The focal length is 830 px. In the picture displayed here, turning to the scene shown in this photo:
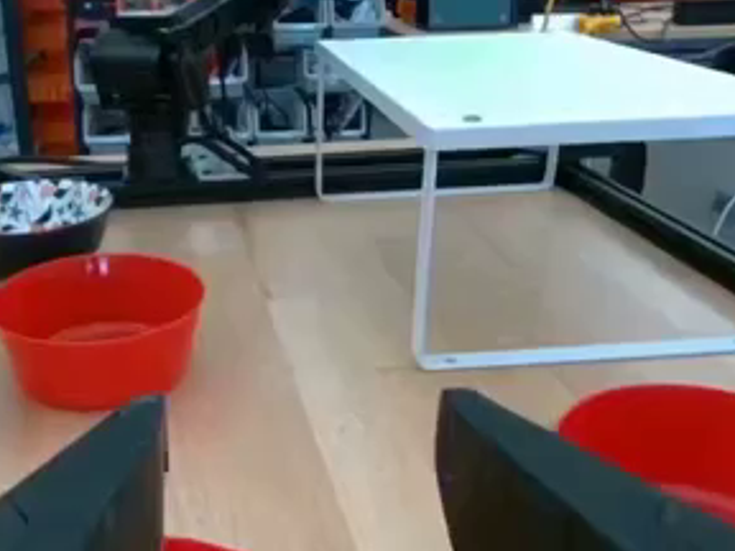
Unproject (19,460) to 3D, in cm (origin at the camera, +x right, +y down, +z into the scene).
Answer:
(-16.4, 8.8, 37.0)

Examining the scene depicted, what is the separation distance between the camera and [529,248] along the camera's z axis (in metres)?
0.65

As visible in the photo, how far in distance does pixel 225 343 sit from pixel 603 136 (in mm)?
233

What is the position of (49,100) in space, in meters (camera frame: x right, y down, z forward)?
(-1.068, -0.592, 2.667)

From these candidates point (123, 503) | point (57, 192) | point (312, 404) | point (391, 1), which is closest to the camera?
point (123, 503)

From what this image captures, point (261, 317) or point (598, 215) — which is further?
point (598, 215)

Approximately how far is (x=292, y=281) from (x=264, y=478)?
224 millimetres

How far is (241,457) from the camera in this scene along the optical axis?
1.266 feet

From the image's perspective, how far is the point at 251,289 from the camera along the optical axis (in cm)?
56.3

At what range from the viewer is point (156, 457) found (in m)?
0.09

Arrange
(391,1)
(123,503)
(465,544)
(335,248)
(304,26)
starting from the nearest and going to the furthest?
(123,503), (465,544), (335,248), (304,26), (391,1)

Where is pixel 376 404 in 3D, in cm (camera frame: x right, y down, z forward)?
(0.3, 6.7, 43.7)

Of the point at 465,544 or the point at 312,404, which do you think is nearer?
the point at 465,544

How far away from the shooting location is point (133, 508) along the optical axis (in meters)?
0.08

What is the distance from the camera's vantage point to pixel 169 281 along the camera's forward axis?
486 millimetres

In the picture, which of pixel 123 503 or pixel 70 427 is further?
pixel 70 427

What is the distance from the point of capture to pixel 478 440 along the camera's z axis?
95 mm

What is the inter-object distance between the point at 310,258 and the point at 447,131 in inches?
8.62

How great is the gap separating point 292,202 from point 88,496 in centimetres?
66.7

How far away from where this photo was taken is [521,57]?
2.046 feet

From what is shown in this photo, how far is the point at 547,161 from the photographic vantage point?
0.80m

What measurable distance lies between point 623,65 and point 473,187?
0.23m
